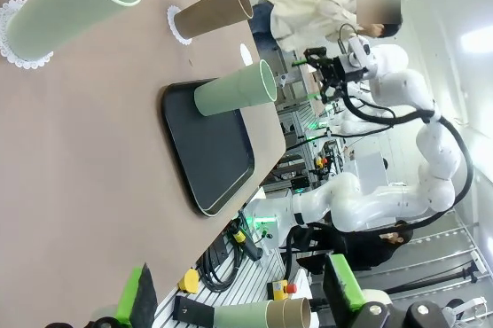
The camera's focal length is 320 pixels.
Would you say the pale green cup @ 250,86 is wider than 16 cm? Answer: No.
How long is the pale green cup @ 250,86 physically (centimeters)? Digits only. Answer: 16.8
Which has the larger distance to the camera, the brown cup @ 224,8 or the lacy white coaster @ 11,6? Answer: brown cup
